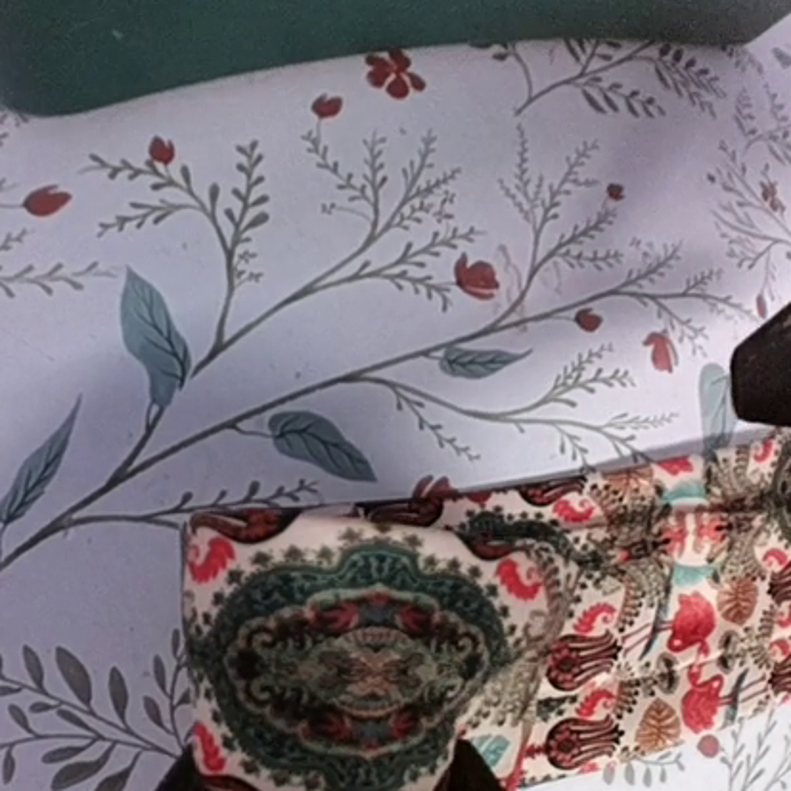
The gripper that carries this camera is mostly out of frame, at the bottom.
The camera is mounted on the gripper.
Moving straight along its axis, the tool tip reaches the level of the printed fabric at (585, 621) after 3.3 cm.
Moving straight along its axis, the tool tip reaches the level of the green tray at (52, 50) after 6.1 cm.
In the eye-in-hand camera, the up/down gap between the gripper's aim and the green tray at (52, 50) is 11.0 cm up.
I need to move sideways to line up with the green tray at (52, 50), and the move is 5.3 cm left.
